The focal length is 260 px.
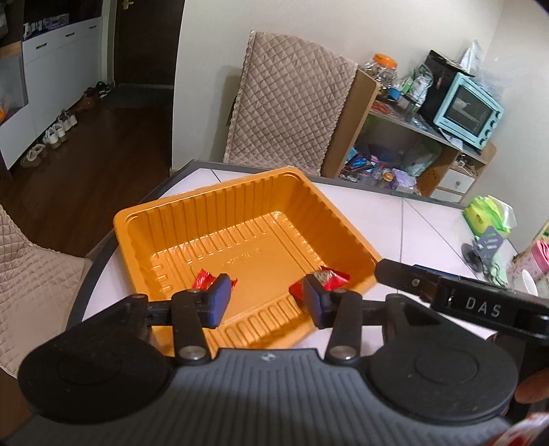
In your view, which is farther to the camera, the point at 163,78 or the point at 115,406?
the point at 163,78

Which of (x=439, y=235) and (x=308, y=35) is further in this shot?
(x=308, y=35)

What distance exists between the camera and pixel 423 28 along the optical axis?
0.836 m

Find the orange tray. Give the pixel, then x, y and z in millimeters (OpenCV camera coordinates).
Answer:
(212,220), at (-75, 5, 341)

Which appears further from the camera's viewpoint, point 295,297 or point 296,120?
point 296,120

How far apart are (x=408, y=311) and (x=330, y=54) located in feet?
3.294

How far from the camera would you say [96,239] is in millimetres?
1067

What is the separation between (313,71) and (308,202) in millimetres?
737

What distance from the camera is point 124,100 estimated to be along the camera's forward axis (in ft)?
6.804

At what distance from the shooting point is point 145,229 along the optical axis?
28.2 centimetres

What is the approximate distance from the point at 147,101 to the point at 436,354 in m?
2.663

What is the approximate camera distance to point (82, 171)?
1.345 m

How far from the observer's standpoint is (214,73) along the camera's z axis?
1052mm

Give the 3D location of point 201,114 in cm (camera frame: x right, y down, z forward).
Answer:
(-34.0, -52.4, 121.2)

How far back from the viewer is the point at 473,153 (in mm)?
1003

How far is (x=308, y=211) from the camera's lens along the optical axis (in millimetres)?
375

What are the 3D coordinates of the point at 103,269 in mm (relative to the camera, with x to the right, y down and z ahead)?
(-209, 68, 273)

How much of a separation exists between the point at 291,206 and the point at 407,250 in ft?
0.794
